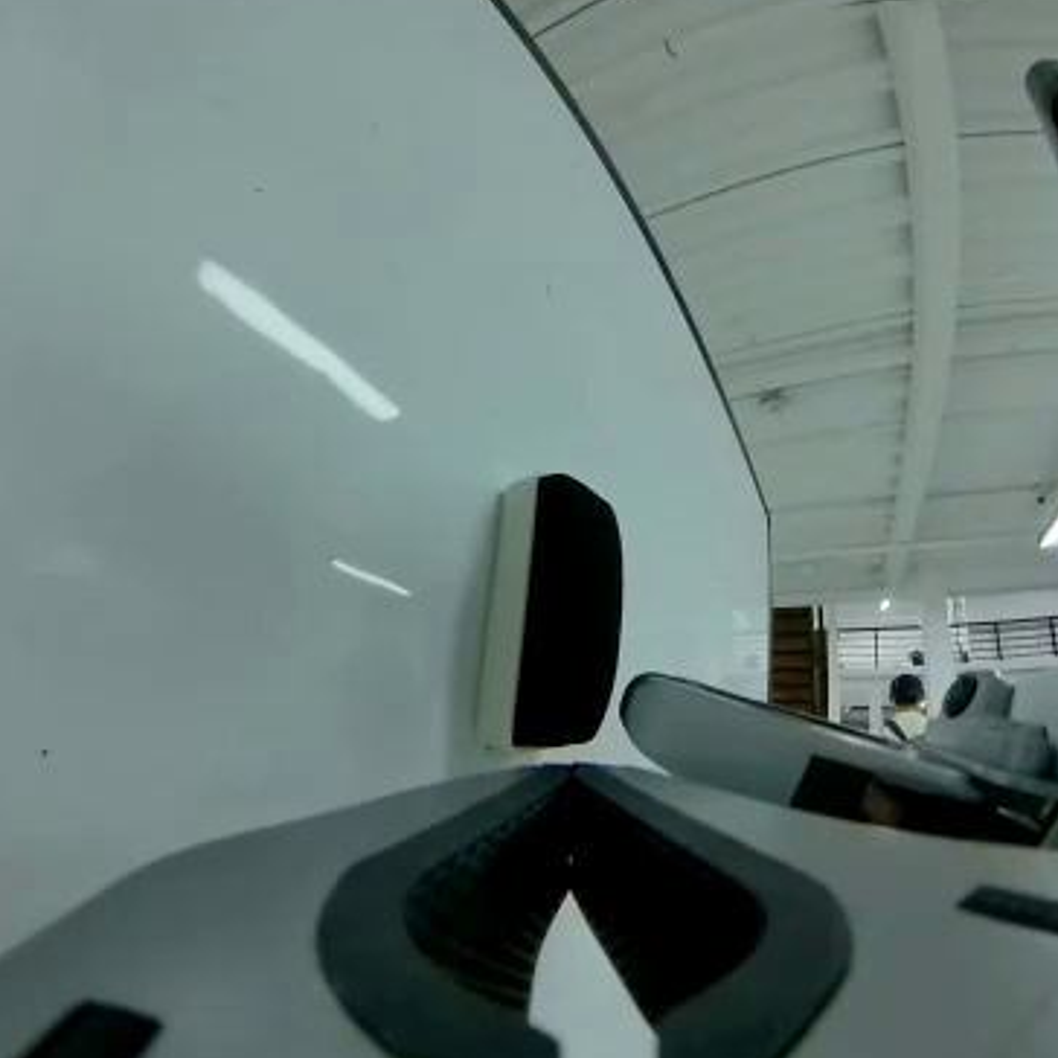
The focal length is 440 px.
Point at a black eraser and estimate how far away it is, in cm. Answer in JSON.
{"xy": [553, 603], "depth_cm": 16.8}
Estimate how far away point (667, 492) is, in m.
0.374
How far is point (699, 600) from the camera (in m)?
0.422
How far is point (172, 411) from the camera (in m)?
0.086
